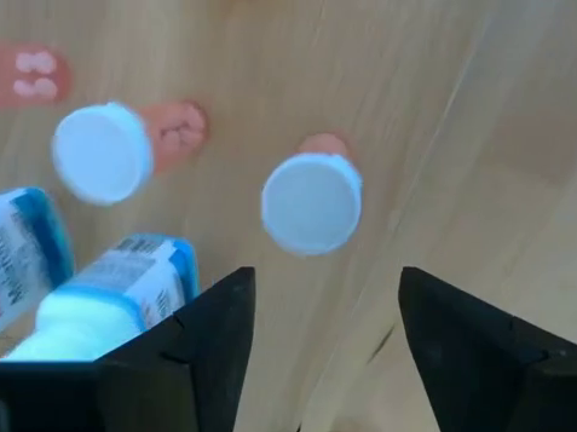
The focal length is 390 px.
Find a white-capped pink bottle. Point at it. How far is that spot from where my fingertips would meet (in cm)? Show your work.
Where the fingertips would meet: at (326, 289), depth: about 11.0 cm
White-capped pink bottle: at (311, 202), depth: about 10.5 cm
Ahead = object depth - fingertip depth = 10.5 - 11.0 = -0.5 cm
Right of the fingertips: about -0.4 cm
Down from the fingertips: about -2.4 cm
Straight-line distance = sqrt(ahead^2 + right^2 + down^2) = sqrt((-0.5)^2 + (-0.4)^2 + (-2.4)^2) = 2.5 cm
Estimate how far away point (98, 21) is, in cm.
15.5
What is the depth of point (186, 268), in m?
0.177
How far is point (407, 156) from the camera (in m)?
0.157
